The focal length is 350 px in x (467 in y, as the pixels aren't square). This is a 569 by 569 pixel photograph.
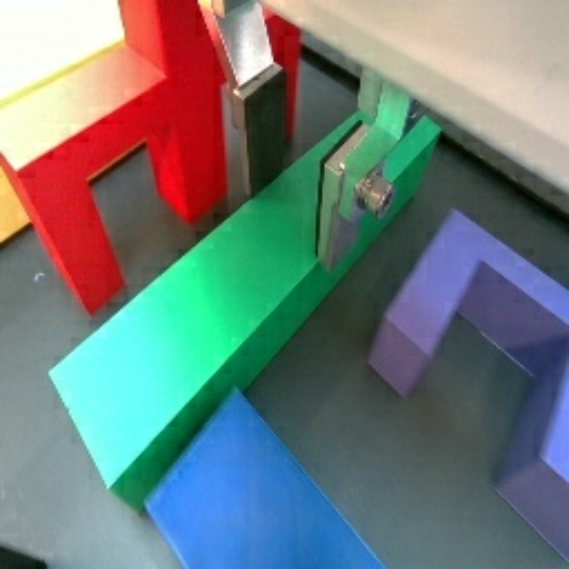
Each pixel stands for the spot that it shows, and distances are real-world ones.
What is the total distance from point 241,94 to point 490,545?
164 mm

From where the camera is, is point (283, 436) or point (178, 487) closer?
point (178, 487)

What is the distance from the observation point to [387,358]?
0.493 feet

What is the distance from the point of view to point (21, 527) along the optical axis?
12.5 cm

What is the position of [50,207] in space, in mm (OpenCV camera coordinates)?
(-85, -21, 128)

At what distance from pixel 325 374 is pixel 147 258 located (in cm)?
10.3

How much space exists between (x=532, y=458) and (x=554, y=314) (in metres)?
0.050

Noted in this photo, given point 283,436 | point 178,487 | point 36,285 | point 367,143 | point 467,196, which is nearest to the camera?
point 178,487

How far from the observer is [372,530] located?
13.1 cm

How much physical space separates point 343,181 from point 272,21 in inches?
3.82

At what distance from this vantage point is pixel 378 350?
0.500 feet

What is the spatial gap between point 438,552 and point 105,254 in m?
0.166

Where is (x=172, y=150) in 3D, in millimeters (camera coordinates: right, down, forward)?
(-52, -49, 169)

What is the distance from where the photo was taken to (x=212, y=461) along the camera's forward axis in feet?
0.340

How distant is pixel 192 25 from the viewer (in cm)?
14.2

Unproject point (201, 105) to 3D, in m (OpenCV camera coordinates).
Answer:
(-0.037, -0.064, 0.164)

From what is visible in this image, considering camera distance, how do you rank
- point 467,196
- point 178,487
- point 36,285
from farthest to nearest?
point 467,196 → point 36,285 → point 178,487

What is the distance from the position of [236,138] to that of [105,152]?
0.112 meters

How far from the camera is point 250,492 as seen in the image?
10.0cm

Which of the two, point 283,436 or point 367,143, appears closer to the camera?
point 367,143

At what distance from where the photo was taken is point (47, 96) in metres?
0.133

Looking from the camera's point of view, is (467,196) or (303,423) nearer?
(303,423)

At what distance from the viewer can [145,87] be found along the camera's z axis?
139 millimetres
